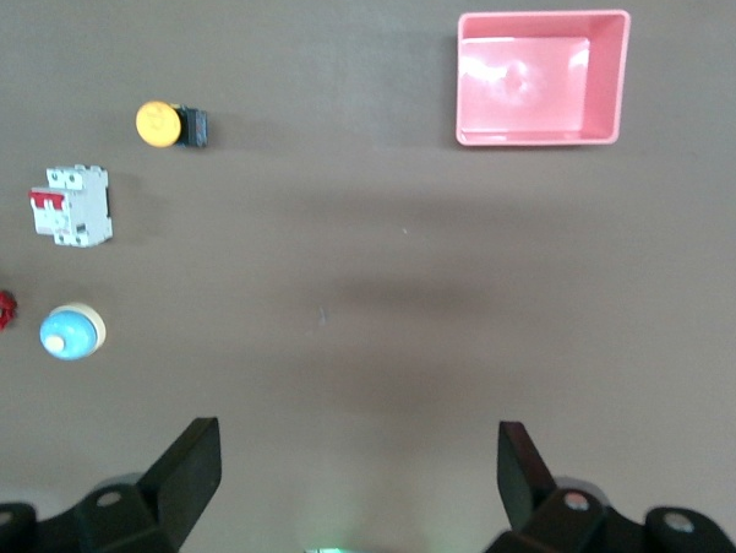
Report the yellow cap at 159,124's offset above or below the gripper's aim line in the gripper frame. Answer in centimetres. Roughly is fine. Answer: up 15 cm
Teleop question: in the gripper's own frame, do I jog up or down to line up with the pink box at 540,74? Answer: up
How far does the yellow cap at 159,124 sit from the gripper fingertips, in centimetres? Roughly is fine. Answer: around 37 cm
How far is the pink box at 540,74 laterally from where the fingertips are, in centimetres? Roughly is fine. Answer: right 16 cm
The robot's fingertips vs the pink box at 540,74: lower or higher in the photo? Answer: lower
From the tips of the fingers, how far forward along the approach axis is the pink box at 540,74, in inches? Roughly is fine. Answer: around 13 in
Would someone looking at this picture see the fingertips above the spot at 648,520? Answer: yes
